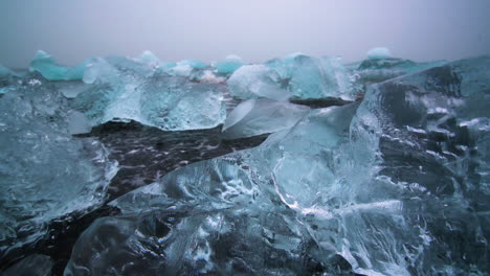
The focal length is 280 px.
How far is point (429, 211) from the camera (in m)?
0.724
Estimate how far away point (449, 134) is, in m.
0.763
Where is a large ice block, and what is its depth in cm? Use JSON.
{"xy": [149, 96], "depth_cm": 170.1}
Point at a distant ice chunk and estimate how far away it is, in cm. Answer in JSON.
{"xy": [313, 76], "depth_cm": 255.9}
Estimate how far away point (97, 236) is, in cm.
70.1
